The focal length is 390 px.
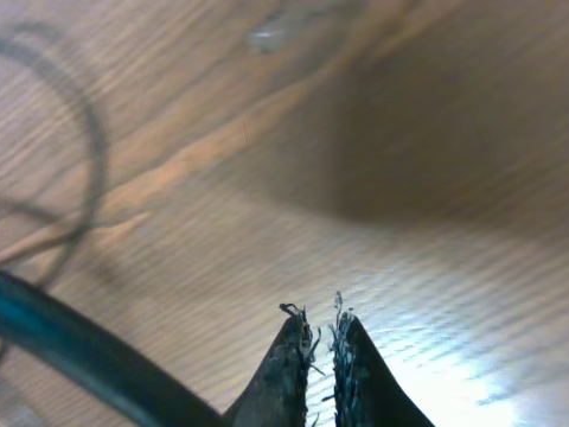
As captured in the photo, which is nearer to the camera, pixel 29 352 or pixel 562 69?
pixel 562 69

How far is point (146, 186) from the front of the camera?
0.735ft

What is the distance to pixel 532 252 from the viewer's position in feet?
0.520

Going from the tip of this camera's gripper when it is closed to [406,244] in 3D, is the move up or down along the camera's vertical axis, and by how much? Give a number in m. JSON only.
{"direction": "up", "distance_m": 0.020}

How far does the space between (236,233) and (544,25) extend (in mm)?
174

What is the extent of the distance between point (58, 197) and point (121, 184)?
47mm

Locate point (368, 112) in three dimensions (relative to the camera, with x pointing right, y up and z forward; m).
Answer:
(0.041, 0.049, 0.184)

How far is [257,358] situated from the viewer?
0.199 metres

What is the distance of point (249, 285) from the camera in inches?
7.93

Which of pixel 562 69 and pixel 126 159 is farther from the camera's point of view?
pixel 126 159

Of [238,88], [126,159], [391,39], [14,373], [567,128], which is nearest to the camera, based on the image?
[567,128]

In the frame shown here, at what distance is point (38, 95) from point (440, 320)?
10.63 inches

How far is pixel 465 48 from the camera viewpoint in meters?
0.170

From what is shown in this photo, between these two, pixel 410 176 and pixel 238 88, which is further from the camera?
pixel 238 88

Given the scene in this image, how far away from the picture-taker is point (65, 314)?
239 mm

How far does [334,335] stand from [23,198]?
0.695ft

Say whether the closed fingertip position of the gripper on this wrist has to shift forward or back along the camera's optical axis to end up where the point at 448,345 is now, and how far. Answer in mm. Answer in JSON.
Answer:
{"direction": "forward", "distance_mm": 74}

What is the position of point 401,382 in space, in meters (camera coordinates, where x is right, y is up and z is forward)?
(0.055, -0.079, 0.175)

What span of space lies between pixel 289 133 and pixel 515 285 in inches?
5.00

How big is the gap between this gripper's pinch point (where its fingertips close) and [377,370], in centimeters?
3.1

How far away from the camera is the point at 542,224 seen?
15.8 cm

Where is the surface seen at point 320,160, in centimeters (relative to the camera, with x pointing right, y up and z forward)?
(1.8, 2.6, 19.1)

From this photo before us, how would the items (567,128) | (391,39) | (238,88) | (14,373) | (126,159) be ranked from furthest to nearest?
(14,373), (126,159), (238,88), (391,39), (567,128)

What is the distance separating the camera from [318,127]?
192mm

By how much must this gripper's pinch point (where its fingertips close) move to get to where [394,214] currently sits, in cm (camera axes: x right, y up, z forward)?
(4.5, 3.4, 8.4)

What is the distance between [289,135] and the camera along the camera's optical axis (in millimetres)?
197

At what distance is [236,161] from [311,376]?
0.379 feet
